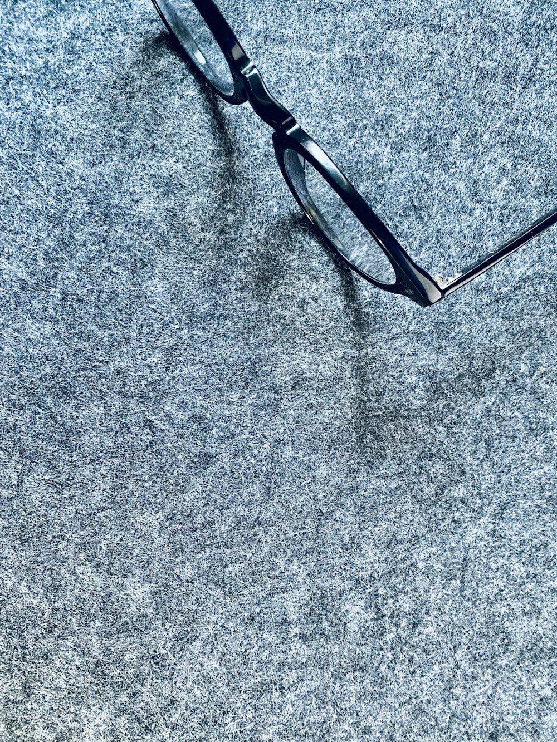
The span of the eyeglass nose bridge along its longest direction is 0.020 metres.
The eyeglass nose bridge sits 0.207 metres from the camera.
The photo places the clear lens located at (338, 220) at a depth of 0.232 metres.
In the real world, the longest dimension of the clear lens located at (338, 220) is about 0.049 metres.
